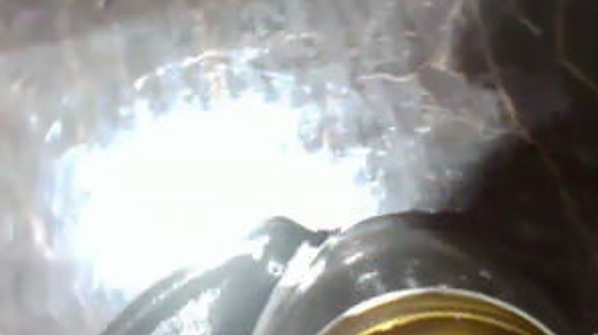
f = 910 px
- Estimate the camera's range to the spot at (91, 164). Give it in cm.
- approximately 27.8 cm
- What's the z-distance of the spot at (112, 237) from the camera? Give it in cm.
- approximately 27.8 cm
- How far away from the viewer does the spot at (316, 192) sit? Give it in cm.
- approximately 27.5 cm
